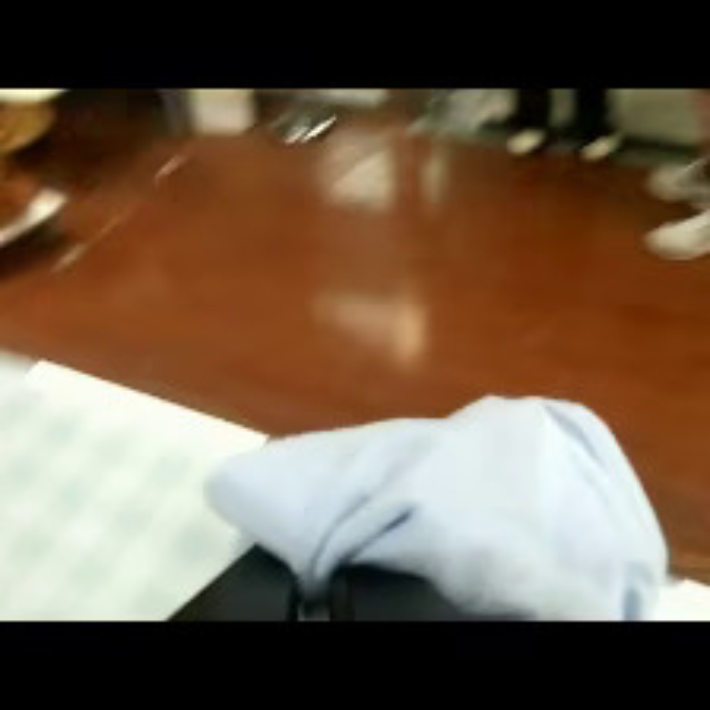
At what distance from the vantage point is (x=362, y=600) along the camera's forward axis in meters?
0.14

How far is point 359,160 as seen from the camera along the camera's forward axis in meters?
1.16

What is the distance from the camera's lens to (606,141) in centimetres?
110.5

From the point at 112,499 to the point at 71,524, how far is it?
0.159 feet

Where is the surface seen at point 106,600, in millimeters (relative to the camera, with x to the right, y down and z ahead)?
(-194, 198, 697)

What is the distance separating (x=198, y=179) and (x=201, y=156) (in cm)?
6.7

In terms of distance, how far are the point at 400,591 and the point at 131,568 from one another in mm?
626

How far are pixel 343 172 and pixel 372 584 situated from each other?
1.06m

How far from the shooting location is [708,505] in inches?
26.11

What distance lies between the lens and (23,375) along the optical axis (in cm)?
90.2

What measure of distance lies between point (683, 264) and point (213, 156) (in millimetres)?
731

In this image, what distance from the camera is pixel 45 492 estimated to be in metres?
0.79

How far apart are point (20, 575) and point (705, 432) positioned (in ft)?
2.29

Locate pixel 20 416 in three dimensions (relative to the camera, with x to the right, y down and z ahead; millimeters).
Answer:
(-339, 26, 858)

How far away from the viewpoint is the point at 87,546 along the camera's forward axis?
74.2cm

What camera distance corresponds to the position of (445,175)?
1.10 metres

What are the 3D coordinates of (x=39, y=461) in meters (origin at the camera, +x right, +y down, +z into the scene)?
(-0.301, 0.075, 0.813)

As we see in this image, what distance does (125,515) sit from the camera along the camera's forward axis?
30.08 inches
